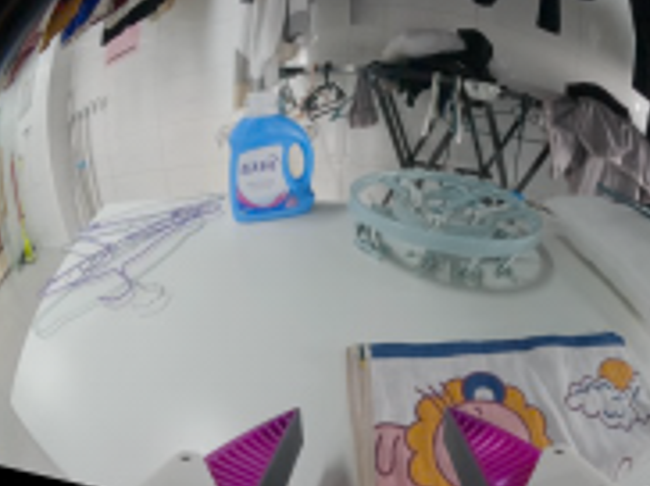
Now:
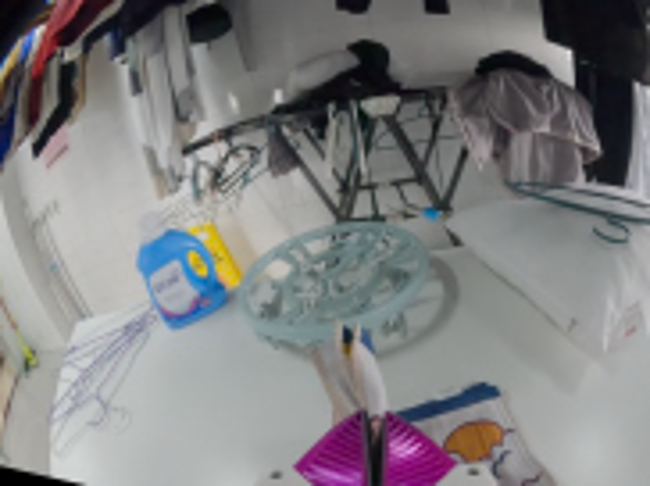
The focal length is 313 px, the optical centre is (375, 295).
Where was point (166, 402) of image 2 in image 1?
[228, 286]
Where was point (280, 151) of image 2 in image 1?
[367, 103]
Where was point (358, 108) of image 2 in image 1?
[461, 86]
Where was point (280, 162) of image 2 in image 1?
[363, 114]
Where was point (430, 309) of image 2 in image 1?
[532, 268]
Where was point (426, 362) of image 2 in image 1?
[537, 307]
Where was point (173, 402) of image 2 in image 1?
[239, 287]
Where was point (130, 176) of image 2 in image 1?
[194, 90]
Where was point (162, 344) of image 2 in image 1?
[223, 234]
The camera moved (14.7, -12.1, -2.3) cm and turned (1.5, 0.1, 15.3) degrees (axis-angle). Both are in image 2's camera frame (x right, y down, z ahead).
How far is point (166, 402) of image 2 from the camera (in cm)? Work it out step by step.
In image 1: (228, 286)
Lens distortion: too large to triangulate
Depth ≈ 38.9 cm
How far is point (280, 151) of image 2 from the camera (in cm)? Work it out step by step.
In image 1: (367, 103)
Lens distortion: too large to triangulate
Depth ≈ 111.9 cm
